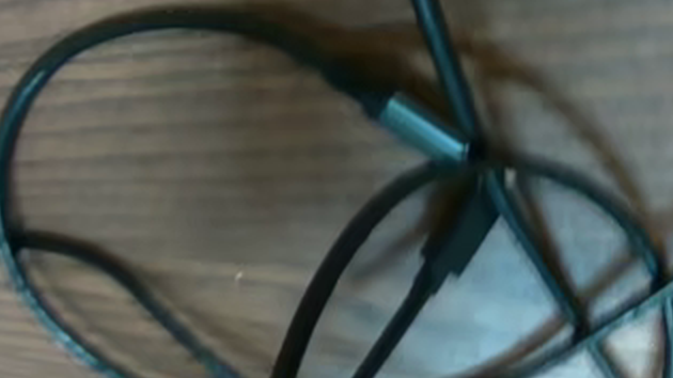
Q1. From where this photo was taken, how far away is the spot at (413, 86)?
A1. ~160 mm

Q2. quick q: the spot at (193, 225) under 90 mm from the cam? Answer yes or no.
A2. no

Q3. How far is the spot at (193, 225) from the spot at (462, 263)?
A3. ~73 mm

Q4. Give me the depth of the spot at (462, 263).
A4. ~165 mm

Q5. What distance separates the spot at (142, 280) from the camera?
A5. ~202 mm

